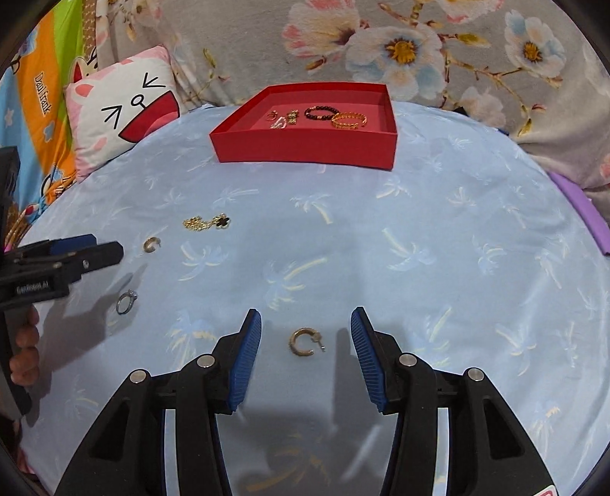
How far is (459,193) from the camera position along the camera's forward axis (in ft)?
0.775

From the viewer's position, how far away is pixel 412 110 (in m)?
0.390

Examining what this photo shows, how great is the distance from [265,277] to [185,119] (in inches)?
21.93

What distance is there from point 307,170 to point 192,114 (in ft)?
1.493

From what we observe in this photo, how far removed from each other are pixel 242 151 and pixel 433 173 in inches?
9.87

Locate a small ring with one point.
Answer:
(272, 115)

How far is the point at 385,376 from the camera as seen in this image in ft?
0.228

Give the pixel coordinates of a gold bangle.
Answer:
[349, 120]

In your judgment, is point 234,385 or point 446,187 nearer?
point 234,385

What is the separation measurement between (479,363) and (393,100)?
551 millimetres

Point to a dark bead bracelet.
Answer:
[321, 112]

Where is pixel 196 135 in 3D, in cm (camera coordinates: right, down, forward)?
(-22.9, -24.0, 42.6)

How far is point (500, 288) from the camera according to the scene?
0.145 m

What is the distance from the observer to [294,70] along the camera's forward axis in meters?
0.458

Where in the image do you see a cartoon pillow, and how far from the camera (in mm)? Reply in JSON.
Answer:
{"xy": [124, 117], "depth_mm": 407}

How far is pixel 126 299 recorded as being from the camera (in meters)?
0.157

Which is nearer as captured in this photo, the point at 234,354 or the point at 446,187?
the point at 234,354

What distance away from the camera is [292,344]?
0.433 feet

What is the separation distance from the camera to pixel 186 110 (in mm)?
550

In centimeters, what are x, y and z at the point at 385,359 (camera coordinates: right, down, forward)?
(3.0, 4.1, 7.8)
